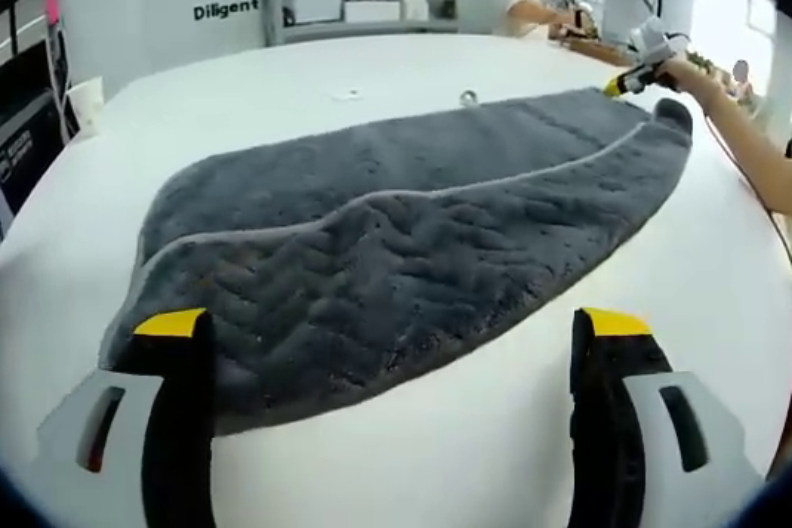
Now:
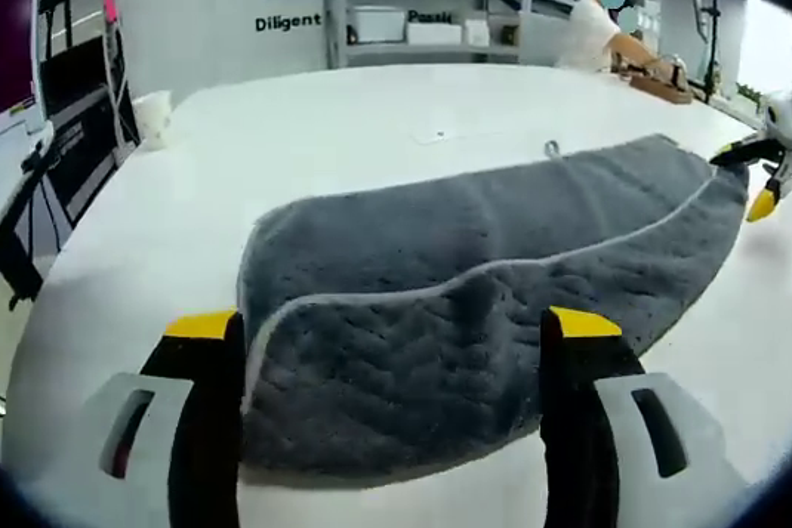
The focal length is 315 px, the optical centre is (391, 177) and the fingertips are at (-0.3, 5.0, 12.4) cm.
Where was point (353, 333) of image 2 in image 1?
[225, 267]
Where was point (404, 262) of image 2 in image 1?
[291, 202]
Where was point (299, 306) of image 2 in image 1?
[180, 246]
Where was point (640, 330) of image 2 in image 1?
[552, 260]
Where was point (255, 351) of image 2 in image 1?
[134, 289]
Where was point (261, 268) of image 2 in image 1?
[157, 220]
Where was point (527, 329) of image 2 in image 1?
[413, 260]
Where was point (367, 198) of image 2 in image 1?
[267, 149]
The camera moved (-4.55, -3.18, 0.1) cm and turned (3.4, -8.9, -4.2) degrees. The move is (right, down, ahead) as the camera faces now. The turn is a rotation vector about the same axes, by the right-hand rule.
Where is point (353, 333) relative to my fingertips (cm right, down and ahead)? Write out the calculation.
Match in image 1: (225, 267)
Lens distortion: too large to triangulate
Depth by eye ≈ 15.0 cm
Right of the camera ≈ -2.0 cm
Down from the camera ≈ 8.2 cm
Offset = (right, down, depth) − fingertips = (-2.0, 8.2, 15.0) − (-0.3, 5.0, 12.4) = (-1.7, 3.2, 2.6) cm
Between the fingers? no
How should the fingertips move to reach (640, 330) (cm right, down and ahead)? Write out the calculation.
Match in image 1: (552, 260)
Lens distortion: too large to triangulate
Depth by eye ≈ 13.2 cm
Right of the camera ≈ 15.5 cm
Down from the camera ≈ 9.5 cm
Offset = (right, down, depth) − fingertips = (15.5, 9.5, 13.2) − (-0.3, 5.0, 12.4) = (15.8, 4.5, 0.8) cm
Between the fingers? no
